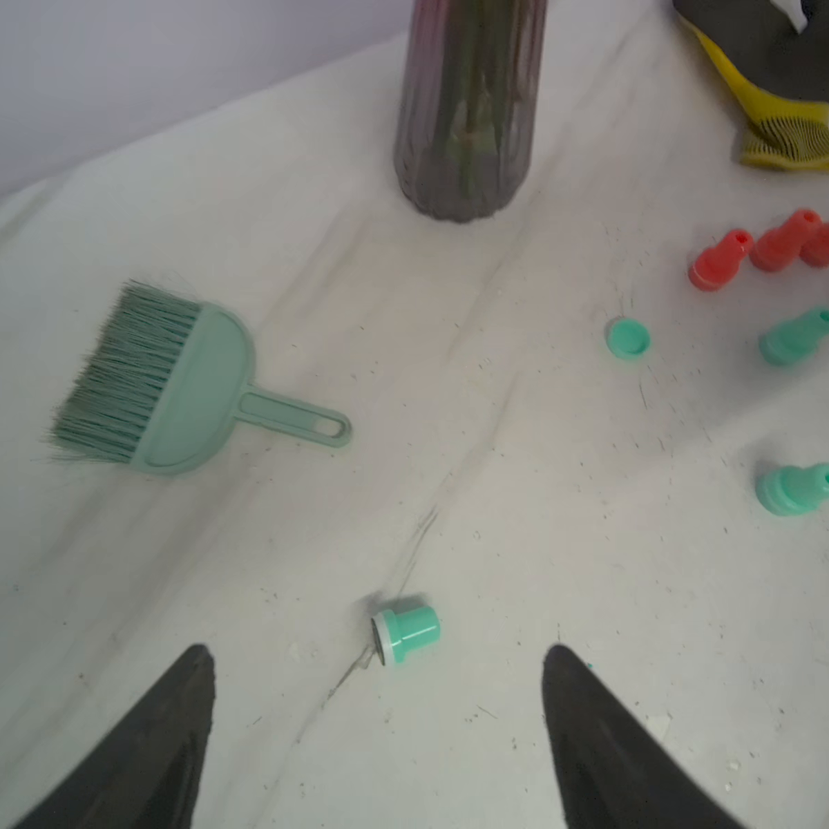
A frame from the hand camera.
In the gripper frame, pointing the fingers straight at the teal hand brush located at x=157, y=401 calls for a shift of 154 mm left and 51 mm down.
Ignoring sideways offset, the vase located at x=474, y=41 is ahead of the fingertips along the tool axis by 257 mm.
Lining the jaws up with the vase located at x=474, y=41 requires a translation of 51 mm right and 142 mm up.
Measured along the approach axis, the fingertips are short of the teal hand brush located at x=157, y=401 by 223 mm.
